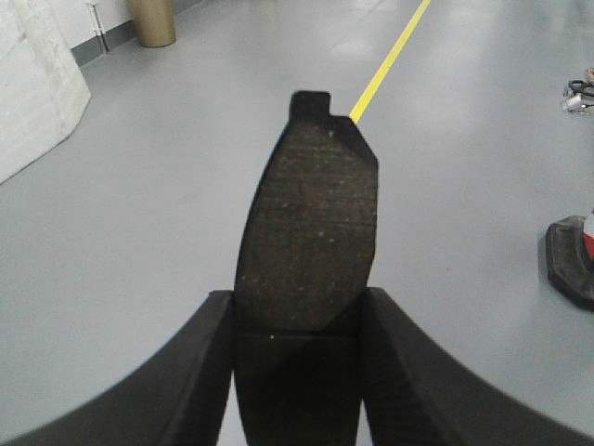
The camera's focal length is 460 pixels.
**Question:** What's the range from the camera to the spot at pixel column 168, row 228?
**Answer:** 1.62m

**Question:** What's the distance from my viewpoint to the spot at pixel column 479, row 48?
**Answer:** 2.80m

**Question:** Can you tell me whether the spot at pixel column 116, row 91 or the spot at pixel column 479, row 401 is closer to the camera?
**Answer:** The spot at pixel column 479, row 401

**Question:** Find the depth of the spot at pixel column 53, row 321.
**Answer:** 1.33m

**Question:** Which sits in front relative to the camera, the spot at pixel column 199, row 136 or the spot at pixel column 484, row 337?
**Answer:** The spot at pixel column 484, row 337

